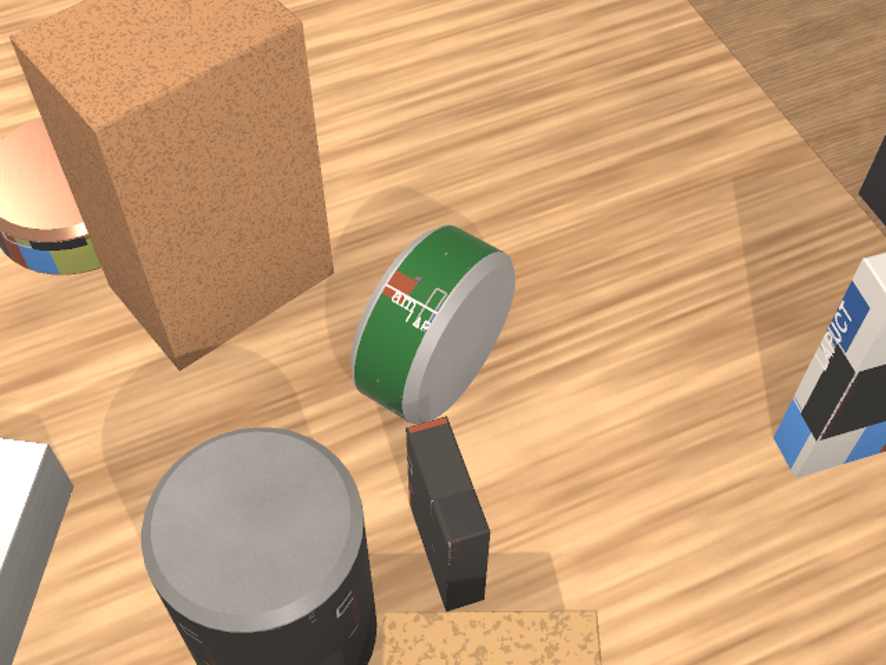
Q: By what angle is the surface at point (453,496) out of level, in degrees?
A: 0 degrees
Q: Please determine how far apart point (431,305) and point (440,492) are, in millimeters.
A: 79 millimetres
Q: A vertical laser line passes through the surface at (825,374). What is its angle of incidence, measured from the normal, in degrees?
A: 90 degrees
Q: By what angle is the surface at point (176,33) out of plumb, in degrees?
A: 90 degrees
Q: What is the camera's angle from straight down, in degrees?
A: 34 degrees
